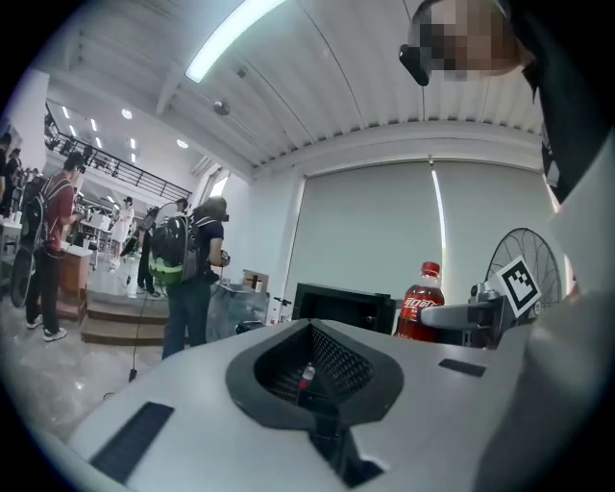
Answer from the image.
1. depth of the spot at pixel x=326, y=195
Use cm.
The spot at pixel x=326, y=195 appears at a camera distance of 193.7 cm.
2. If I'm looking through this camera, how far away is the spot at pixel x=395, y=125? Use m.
The range from the camera to the spot at pixel x=395, y=125 is 1.268 m.
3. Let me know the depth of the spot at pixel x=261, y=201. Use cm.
Along the camera's viewing axis, the spot at pixel x=261, y=201 is 234.5 cm out.
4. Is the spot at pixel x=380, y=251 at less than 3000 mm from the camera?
Yep.
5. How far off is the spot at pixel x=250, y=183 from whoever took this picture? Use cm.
Looking through the camera, the spot at pixel x=250, y=183 is about 272.6 cm away.
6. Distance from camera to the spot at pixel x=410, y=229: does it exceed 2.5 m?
Nope.
